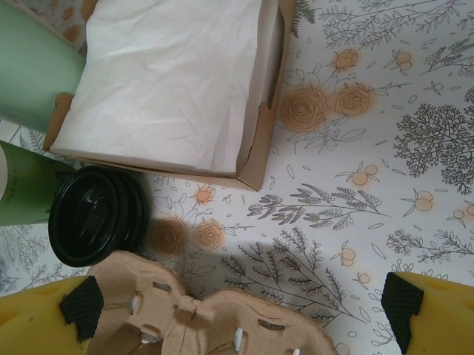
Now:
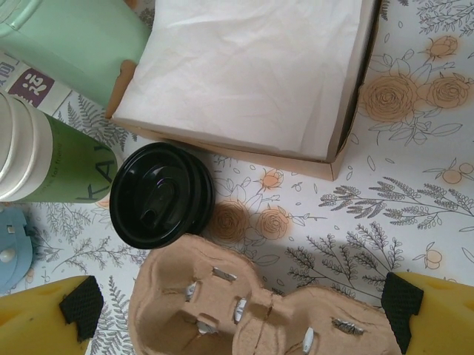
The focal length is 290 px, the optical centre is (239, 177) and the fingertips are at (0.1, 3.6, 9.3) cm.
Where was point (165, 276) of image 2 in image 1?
[105, 292]
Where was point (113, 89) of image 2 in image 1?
[50, 122]
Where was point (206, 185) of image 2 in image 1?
[136, 203]
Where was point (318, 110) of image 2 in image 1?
[227, 129]
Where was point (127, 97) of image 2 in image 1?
[65, 128]
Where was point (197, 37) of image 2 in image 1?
[125, 67]
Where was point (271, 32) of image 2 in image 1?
[188, 58]
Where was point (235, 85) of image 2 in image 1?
[158, 110]
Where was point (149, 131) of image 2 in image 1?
[85, 159]
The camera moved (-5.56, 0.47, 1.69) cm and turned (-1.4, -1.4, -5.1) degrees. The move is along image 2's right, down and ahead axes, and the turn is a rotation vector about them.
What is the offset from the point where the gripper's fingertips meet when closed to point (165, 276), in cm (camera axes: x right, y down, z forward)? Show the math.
In image 1: (105, 292)
Lens distortion: small
With the camera's turn undone = (105, 292) rotated by (1.4, 1.4, 5.1) degrees = (105, 271)
Disparity in x = 105 - 165 = -60 px
Pixels from centre = 105 - 239 = -134 px
Depth = (focal length * move right - pixels from centre * move ahead) / disparity = (290 * (-5.56) - (-134) * 1.69) / (-60) = (-1612.4 - (-226.46)) / (-60) = -1385.94 / (-60) = 23.1 cm
Right of the camera = (x - centre x) * depth / focal length = (165 - 239) * 23.1 / 290 = -5.9 cm
Down from the camera = (y - centre y) * depth / focal length = (276 - 177) * 23.1 / 290 = 7.9 cm
From the fingertips = (right, down, depth) - fingertips = (-5.9, 7.9, 23.1) - (0.1, 3.6, 9.3) = (-6.0, 4.3, 13.8) cm
Would the fingertips close on that exact spot? no
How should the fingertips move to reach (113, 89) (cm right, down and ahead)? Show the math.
In image 1: (50, 122)
Lens distortion: small
With the camera's turn undone = (50, 122) rotated by (1.4, 1.4, 5.1) degrees = (65, 99)
Disparity in x = 65 - 113 = -48 px
Pixels from centre = 65 - 239 = -174 px
Depth = (focal length * move right - pixels from centre * move ahead) / disparity = (290 * (-5.56) - (-174) * 1.69) / (-48) = (-1612.4 - (-294.06)) / (-48) = -1318.34 / (-48) = 27.5 cm
Right of the camera = (x - centre x) * depth / focal length = (113 - 239) * 27.5 / 290 = -11.9 cm
Down from the camera = (y - centre y) * depth / focal length = (89 - 177) * 27.5 / 290 = -8.3 cm
From the fingertips = (right, down, depth) - fingertips = (-11.9, -8.3, 27.5) - (0.1, 3.6, 9.3) = (-12.0, -11.9, 18.2) cm
Would the fingertips close on that exact spot? no
